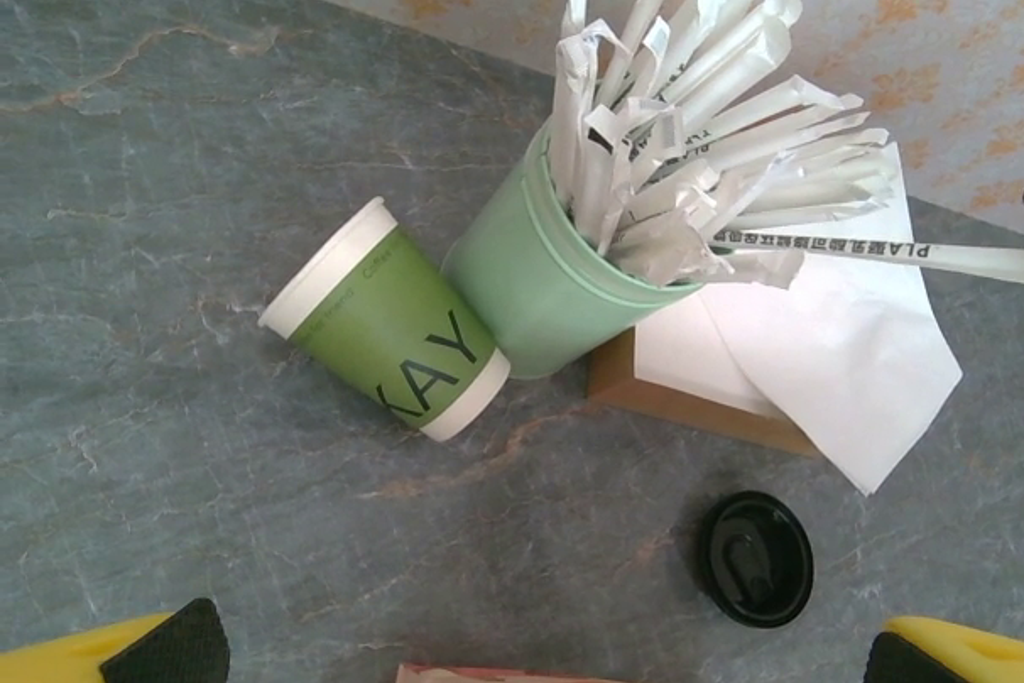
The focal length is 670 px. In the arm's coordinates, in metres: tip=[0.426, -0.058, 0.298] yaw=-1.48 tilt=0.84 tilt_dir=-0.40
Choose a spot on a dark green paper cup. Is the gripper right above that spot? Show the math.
Dark green paper cup: pixel (386, 323)
Going straight down, the gripper lands at: (293, 599)
Error right in the image ≈ 0.024 m
Error up in the image ≈ 0.128 m
Image right, in the arm's axes = (cos(yaw), sin(yaw)) = (cos(-1.48), sin(-1.48)) = (0.091, -0.996)
Image up, in the arm's axes = (-sin(yaw), cos(yaw)) = (0.996, 0.091)
Move = error right · image right + error up · image up = 0.024 · (0.091, -0.996) + 0.128 · (0.996, 0.091) = (0.130, -0.012) m
New position = tip + move = (0.426, -0.058) + (0.130, -0.012) = (0.556, -0.070) m
Length of the move = √(0.130² + (-0.012)²) = 0.131 m
Lined up (within 0.02 m)? 0.131 ≥ 0.02, so no
